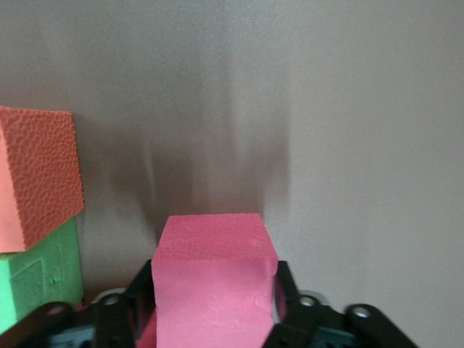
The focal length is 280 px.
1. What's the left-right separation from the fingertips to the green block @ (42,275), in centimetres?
8.8 cm left
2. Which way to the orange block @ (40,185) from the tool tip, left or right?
left
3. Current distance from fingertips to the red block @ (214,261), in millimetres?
43 mm
